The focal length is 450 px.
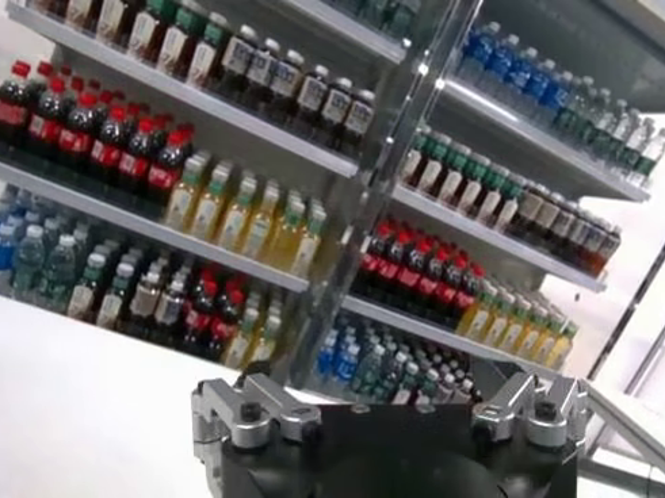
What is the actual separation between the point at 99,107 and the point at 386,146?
2.441ft

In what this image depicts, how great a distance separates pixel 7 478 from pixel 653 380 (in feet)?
9.68

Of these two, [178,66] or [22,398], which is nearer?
[22,398]

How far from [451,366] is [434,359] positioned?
73 millimetres

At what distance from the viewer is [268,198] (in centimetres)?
125.3

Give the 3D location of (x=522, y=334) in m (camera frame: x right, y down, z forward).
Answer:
(0.646, 0.293, 1.481)

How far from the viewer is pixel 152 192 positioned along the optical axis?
3.958ft

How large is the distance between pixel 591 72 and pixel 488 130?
52.4 centimetres

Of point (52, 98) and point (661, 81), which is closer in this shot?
point (52, 98)

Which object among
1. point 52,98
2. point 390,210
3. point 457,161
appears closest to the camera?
point 52,98

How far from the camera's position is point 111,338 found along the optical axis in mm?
521

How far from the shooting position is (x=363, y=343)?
4.836ft

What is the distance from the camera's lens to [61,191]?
113.3 cm

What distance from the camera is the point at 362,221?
1.20m

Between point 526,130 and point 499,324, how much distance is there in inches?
24.67

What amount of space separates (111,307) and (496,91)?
1285 mm

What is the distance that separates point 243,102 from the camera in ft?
3.99

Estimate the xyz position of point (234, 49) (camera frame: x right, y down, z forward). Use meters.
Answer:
(-0.249, -0.512, 1.168)

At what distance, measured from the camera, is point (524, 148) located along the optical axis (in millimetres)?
1533

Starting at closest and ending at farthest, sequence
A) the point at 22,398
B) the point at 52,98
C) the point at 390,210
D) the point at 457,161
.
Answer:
the point at 22,398, the point at 52,98, the point at 457,161, the point at 390,210

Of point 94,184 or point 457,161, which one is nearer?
point 94,184

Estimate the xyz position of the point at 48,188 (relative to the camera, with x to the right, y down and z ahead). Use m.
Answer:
(-0.695, -0.147, 1.127)

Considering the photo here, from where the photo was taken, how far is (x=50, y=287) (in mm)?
1204
